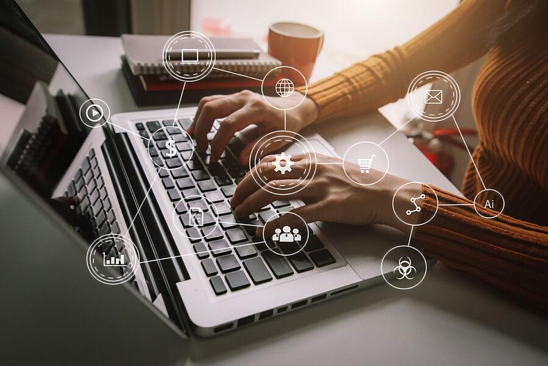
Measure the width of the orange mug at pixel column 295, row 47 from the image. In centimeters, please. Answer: 7.8
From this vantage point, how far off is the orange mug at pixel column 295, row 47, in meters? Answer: 0.756
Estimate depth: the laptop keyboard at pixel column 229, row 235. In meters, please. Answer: 0.507
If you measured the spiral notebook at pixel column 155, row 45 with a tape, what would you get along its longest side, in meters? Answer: 0.217
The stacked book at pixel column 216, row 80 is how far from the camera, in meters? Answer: 0.730
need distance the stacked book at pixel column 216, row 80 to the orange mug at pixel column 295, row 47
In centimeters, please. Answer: 12.5
